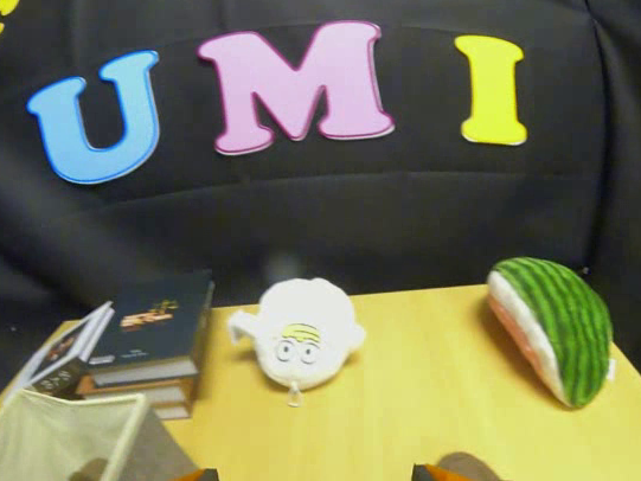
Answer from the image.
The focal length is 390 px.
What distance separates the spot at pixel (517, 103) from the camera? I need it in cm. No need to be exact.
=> about 75 cm
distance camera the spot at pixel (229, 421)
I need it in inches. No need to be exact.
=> about 18 in
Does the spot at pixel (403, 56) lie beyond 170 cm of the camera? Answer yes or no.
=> no
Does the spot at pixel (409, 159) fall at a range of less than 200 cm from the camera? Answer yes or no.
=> yes
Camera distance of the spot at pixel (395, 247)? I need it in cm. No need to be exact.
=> about 86 cm
